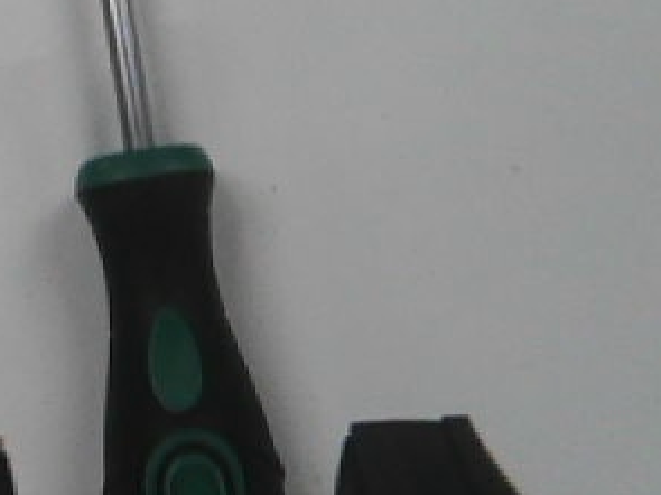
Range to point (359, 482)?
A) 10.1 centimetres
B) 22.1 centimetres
A)
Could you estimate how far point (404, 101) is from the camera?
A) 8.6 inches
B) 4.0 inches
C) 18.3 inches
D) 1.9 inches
A)
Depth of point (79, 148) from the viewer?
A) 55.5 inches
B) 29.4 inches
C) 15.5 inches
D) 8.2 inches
D)
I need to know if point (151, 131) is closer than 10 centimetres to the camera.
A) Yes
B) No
B)
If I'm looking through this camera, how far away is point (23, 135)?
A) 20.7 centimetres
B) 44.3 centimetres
A)
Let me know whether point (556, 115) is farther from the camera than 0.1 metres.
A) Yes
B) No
A)
